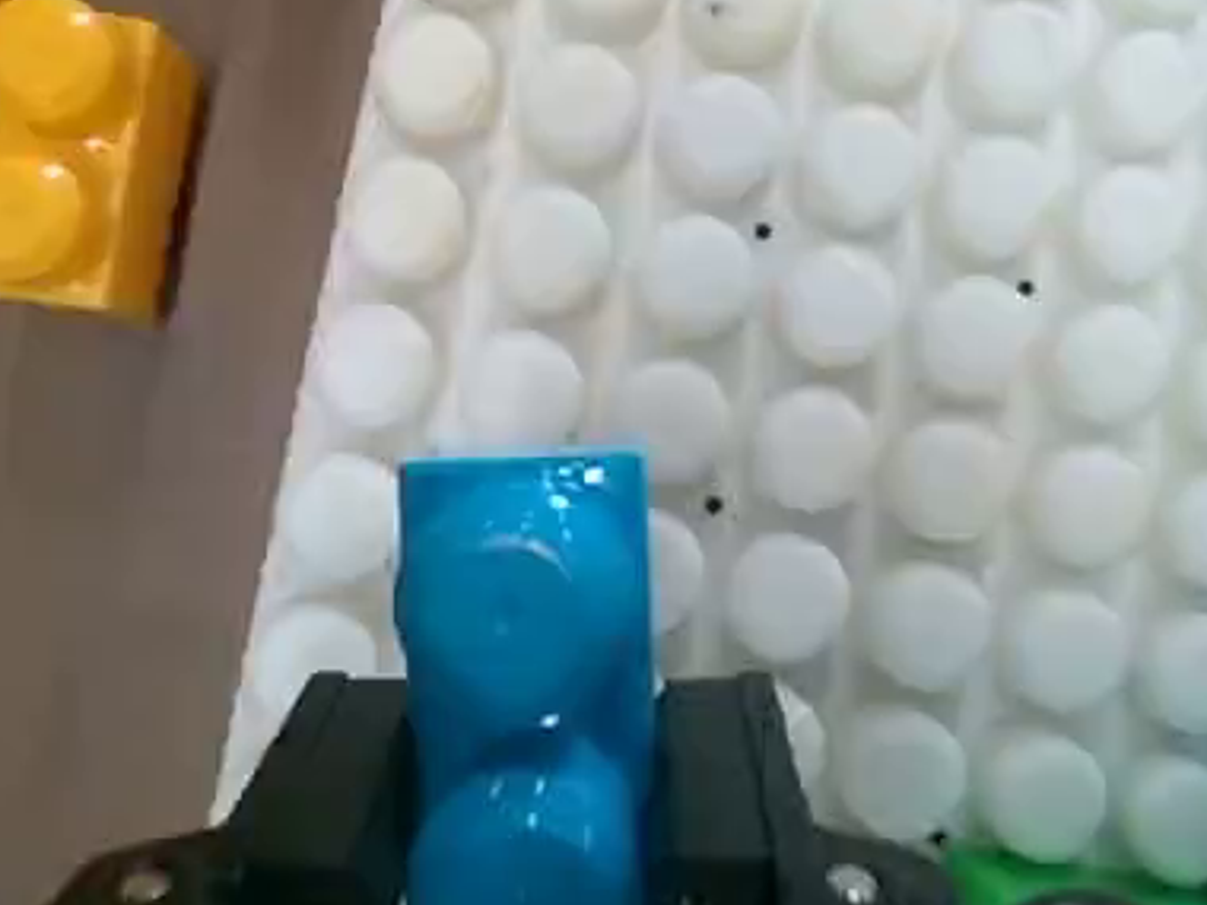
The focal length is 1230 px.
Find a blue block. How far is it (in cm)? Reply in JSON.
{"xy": [522, 560], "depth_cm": 12.1}
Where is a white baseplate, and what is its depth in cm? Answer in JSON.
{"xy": [1043, 274], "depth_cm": 27.4}
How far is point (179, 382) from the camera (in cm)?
28.8
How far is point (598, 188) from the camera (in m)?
0.266
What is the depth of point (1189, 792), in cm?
26.2
